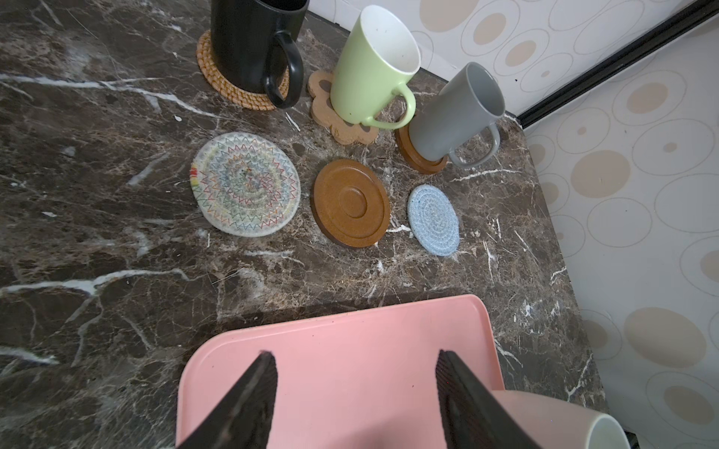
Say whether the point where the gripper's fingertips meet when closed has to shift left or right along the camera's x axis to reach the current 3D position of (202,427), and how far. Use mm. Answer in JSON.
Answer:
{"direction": "left", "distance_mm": 36}

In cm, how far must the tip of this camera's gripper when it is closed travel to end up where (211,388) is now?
17.3

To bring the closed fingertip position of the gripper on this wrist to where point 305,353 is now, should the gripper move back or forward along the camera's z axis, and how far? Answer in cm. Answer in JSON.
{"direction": "forward", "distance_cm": 15.0}

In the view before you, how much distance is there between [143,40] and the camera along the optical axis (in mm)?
251

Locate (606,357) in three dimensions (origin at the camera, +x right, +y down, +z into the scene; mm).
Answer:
(565, 279, 567)

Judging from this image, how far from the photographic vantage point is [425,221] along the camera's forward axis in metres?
0.374

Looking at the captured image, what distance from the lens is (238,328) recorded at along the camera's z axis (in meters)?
0.224

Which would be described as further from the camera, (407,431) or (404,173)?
(404,173)

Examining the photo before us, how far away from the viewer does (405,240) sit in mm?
353

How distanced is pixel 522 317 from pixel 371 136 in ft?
1.284

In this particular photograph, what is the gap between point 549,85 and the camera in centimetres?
63.6

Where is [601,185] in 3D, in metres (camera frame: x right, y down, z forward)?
(0.575, -0.088, 0.590)

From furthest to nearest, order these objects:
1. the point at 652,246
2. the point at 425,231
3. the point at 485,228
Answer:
the point at 652,246 > the point at 485,228 > the point at 425,231

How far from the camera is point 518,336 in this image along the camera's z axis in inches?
16.49

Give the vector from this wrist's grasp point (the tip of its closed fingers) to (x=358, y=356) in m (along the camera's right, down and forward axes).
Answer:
(0.003, 0.081, 0.175)

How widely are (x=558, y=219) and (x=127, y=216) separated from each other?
0.847m

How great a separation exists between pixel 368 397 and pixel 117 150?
318 mm

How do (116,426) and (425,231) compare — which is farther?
(425,231)

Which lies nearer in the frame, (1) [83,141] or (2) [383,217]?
(1) [83,141]

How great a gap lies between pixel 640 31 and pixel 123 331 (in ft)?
3.096

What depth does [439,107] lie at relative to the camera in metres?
0.350

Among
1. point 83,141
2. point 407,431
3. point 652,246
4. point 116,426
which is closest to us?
point 116,426

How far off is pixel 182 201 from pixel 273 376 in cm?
20.2

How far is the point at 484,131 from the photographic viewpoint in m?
0.561

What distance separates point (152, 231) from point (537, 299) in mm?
598

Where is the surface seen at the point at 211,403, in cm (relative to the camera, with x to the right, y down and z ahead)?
(-11.5, 13.2, 19.8)

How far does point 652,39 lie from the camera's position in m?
0.516
